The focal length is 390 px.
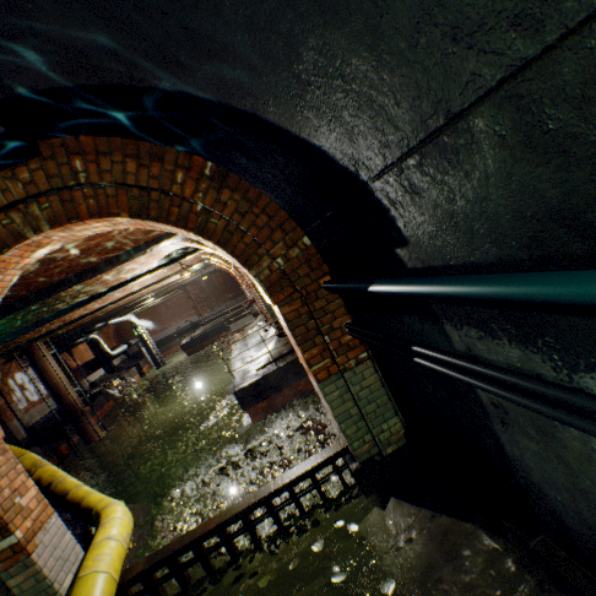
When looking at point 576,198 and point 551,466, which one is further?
point 551,466

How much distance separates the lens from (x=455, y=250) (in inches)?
68.3

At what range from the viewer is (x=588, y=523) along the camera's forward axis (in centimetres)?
180

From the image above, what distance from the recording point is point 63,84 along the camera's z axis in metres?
2.79

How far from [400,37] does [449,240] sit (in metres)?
0.84

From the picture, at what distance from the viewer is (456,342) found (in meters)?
2.21

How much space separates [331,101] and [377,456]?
3828 mm

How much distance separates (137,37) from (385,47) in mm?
1451

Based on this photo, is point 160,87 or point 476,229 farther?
point 160,87

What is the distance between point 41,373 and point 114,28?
21660mm

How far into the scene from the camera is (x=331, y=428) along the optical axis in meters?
6.38

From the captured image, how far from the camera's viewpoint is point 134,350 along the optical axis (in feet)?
154

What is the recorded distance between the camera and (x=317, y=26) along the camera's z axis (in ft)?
4.67

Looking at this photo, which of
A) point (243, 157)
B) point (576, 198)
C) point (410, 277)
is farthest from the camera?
point (243, 157)

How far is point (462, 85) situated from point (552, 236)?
0.54 metres

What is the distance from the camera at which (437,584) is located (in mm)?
2938

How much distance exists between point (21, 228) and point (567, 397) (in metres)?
4.34

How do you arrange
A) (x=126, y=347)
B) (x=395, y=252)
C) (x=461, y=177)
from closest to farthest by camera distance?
(x=461, y=177)
(x=395, y=252)
(x=126, y=347)

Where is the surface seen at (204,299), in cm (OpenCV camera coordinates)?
(-870, 29, 3829)

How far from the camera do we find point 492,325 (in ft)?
5.81

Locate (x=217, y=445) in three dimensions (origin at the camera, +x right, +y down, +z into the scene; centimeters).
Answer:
(-470, 887, 2354)

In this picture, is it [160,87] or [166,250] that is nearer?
[160,87]

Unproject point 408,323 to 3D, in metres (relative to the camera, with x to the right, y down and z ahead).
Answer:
(0.81, 0.19, 2.78)
